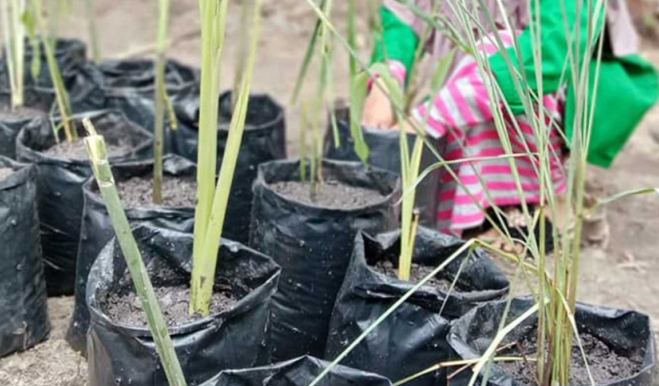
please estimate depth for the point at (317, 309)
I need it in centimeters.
That's 183.9 centimeters.
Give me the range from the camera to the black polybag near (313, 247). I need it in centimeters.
It's 183.5 centimeters away.
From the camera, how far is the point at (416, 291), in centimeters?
165.0 centimeters, roughly.
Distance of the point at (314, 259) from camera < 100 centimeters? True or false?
False.
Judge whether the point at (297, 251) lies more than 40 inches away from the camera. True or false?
True.
